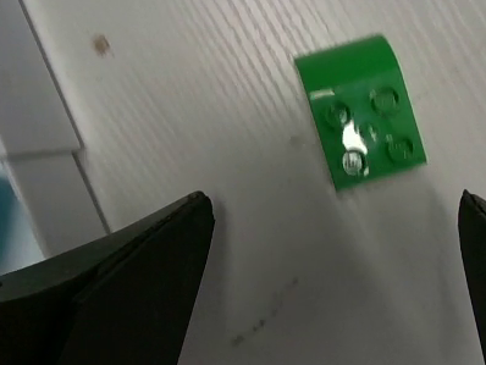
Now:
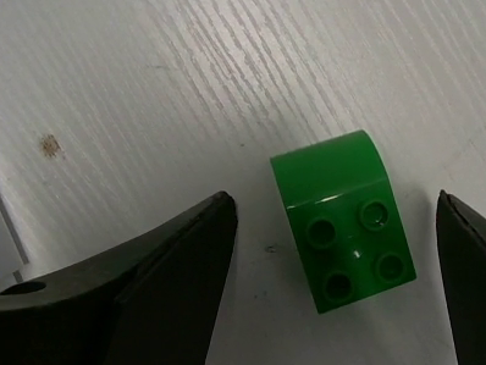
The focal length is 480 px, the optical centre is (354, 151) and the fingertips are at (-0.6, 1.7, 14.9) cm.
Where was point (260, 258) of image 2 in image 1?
[284, 150]
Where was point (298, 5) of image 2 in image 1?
out of view
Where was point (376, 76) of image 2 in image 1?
out of view
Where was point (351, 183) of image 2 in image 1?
[367, 76]
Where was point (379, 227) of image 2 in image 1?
[391, 110]
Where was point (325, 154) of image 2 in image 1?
[343, 53]
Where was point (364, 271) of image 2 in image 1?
[378, 150]
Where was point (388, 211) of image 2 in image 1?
[400, 99]
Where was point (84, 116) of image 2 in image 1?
[131, 18]
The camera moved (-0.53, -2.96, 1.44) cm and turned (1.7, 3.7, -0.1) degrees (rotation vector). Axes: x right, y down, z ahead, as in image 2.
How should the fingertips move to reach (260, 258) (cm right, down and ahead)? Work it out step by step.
In image 1: (284, 150)
Lens distortion: small
With the camera's turn undone = (284, 150) rotated by (-1.7, -3.7, 0.1) degrees = (252, 164)
Shift in y = 164 - 258 = -94 px
Pixels from centre = 164 - 151 = 13 px
Depth = (focal length * move down - pixels from centre * move ahead) / shift = (480 * (-2.96) - 13 * 1.44) / (-94) = (-1420.8 - 18.72) / (-94) = -1439.52 / (-94) = 15.3 cm
Right of the camera = (x - centre x) * depth / focal length = (260 - 354) * 15.3 / 480 = -3.0 cm
Down from the camera = (y - centre y) * depth / focal length = (258 - 151) * 15.3 / 480 = 3.4 cm
From the fingertips = (right, down, depth) - fingertips = (-3.0, 3.4, 15.3) - (-0.6, 1.7, 14.9) = (-2.4, 1.7, 0.4) cm
Between the fingers? maybe
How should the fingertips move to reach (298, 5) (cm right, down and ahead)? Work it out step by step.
In image 1: out of view, so can't triangulate
Estimated depth: about 15.2 cm
Right of the camera = (x - centre x) * depth / focal length = (298 - 354) * 15.2 / 480 = -1.8 cm
Down from the camera = (y - centre y) * depth / focal length = (5 - 151) * 15.2 / 480 = -4.6 cm
From the fingertips = (right, down, depth) - fingertips = (-1.8, -4.6, 15.2) - (-0.6, 1.7, 14.9) = (-1.2, -6.3, 0.3) cm
Between the fingers? no
